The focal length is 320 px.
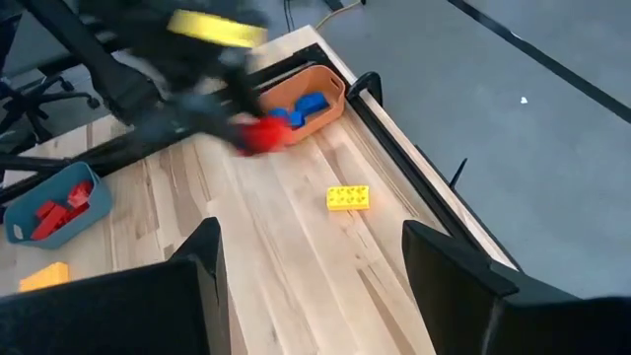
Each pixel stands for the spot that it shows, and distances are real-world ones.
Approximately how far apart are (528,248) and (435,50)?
1.258 meters

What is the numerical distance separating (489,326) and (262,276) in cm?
44.2

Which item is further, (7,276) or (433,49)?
(433,49)

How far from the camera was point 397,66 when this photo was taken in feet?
6.241

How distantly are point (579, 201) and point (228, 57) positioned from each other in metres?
1.543

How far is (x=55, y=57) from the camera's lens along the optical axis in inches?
32.14

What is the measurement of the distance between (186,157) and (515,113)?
1579 mm

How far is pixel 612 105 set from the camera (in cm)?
151.2

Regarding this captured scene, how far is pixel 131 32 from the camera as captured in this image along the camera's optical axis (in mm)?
258

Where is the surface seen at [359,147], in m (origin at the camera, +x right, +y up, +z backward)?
(0.067, 0.056, -0.565)

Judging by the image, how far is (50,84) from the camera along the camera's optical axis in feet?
7.452

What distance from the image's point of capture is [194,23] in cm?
25.0

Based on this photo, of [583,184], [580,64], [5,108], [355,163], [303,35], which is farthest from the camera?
[5,108]

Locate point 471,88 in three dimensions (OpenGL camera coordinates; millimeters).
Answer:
(811, 490, -1719)

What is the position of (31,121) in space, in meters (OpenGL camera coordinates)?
(-1.879, 0.371, -2.049)

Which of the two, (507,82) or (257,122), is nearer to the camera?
(257,122)

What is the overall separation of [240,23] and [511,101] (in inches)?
68.99

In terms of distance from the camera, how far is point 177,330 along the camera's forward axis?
0.050m

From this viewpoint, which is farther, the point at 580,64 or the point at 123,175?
the point at 580,64

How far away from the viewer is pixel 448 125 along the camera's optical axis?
160.9 centimetres

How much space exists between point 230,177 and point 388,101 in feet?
4.485

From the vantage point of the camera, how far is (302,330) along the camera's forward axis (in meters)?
0.423

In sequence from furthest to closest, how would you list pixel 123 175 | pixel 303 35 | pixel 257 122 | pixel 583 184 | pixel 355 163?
pixel 583 184 > pixel 303 35 > pixel 123 175 > pixel 355 163 > pixel 257 122
